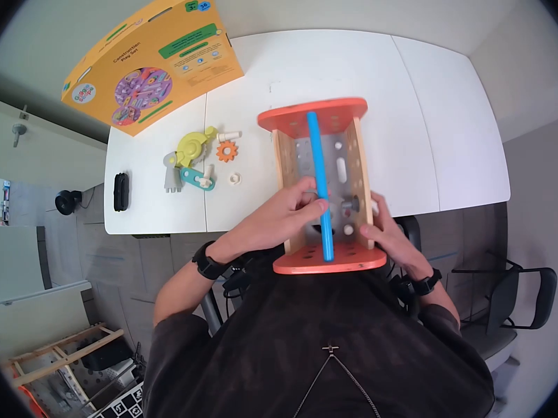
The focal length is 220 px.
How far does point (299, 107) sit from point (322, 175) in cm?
10.5

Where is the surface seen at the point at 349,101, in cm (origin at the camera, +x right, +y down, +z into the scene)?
(10.0, -15.2, 26.5)

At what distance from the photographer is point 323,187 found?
0.303m

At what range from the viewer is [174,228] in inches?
20.41

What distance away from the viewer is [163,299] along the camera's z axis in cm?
31.3

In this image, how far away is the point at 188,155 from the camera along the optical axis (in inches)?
18.95

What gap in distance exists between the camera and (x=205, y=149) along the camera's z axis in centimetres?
49.3

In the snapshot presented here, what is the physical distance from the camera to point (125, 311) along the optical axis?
1.315 metres

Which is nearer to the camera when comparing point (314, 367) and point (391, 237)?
point (314, 367)

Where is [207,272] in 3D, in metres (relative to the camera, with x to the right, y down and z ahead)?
(-0.103, 0.092, 0.290)

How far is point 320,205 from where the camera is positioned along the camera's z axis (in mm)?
282

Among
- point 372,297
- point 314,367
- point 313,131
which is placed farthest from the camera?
point 372,297

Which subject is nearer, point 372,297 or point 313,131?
point 313,131

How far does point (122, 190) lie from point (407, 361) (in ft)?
2.509

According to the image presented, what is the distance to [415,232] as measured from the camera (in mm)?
453

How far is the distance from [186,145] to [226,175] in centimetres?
13.1

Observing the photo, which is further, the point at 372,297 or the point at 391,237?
the point at 372,297

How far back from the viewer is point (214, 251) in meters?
0.283

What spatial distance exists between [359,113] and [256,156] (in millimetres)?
268

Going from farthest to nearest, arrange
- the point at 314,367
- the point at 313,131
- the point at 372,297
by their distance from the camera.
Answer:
the point at 372,297 > the point at 313,131 > the point at 314,367

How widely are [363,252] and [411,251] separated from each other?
9.2 cm

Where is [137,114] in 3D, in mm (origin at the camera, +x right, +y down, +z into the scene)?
(-396, -260, 457)

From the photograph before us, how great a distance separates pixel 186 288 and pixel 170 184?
0.940ft
